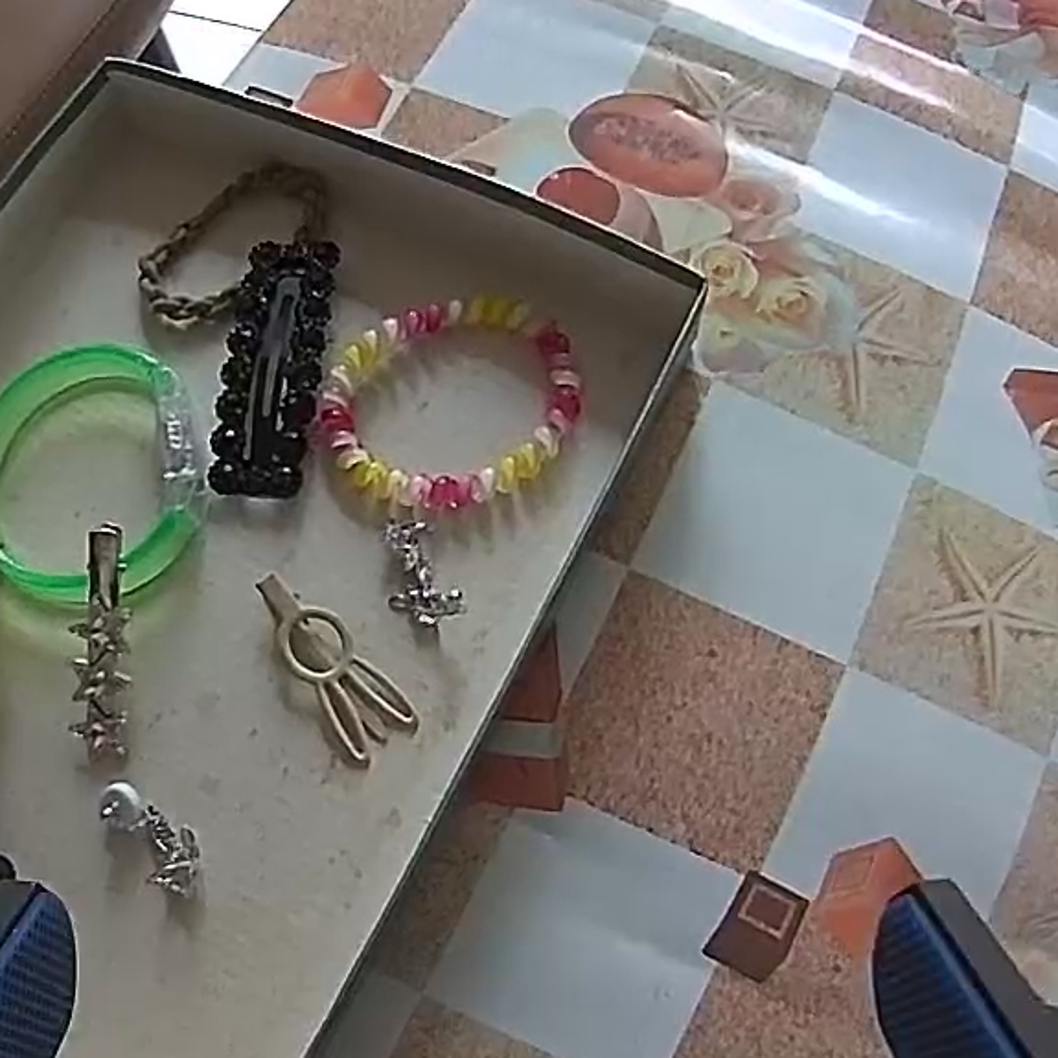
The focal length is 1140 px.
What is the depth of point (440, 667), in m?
0.302
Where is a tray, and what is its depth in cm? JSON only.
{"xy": [207, 1005], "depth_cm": 28.1}
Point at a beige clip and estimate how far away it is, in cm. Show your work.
Location: (350, 689)
Edge pixels: (265, 577), (383, 739)
Size in the image = √((383 - 265)² + (739 - 577)²) = 200 px
Actual size ≈ 5.3 cm
Distance from the camera = focal length × actual size / size in the image = 1140 × 5.3 / 200 = 30.2 cm
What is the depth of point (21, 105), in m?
0.529
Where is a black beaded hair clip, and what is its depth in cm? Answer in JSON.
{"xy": [289, 282], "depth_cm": 32.4}
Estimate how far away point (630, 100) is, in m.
0.353
